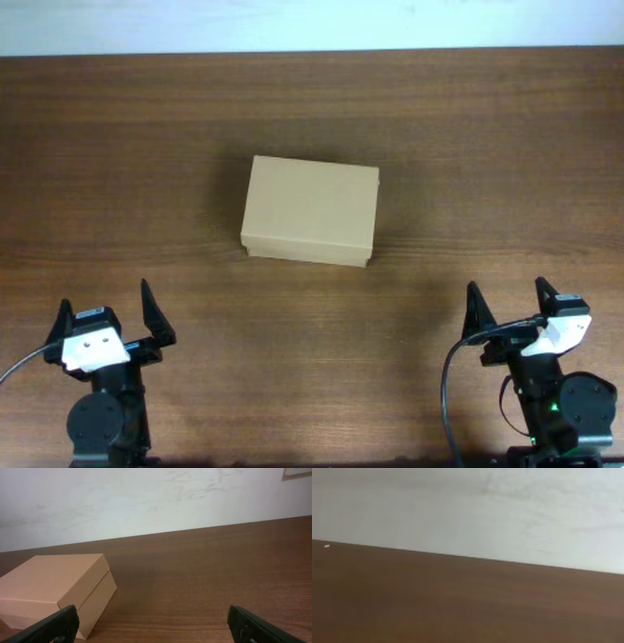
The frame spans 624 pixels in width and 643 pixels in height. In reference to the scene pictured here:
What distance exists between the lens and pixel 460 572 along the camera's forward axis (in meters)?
0.601

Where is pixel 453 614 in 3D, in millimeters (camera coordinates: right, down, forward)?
(-19, 80, 473)

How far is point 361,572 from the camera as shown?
0.599 metres

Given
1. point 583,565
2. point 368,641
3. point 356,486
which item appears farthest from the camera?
point 356,486

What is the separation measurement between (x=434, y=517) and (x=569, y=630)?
329mm

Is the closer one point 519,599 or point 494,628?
point 494,628

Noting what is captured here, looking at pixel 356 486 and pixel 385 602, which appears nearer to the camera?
pixel 385 602

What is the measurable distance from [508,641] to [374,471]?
406 millimetres

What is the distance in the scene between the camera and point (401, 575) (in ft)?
1.923

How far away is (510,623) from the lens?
1.488ft

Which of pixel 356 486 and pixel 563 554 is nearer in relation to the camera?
pixel 563 554

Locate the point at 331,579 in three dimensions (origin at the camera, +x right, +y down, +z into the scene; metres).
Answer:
(-0.216, 0.039, 0.572)

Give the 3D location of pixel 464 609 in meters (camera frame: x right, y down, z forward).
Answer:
(-0.004, 0.074, 0.486)

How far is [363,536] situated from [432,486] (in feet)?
0.610

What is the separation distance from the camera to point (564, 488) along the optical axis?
57.6 centimetres

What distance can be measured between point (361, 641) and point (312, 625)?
0.250 feet

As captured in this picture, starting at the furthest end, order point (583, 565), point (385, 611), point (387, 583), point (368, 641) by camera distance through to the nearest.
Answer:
point (583, 565) > point (387, 583) > point (385, 611) > point (368, 641)

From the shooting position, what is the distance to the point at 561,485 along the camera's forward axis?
22.64 inches

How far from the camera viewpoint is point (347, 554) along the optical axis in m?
0.671

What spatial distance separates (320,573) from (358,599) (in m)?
0.125

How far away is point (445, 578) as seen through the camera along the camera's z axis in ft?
1.897

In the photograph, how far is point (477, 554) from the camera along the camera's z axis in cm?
66.3

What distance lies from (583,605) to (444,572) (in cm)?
23.1
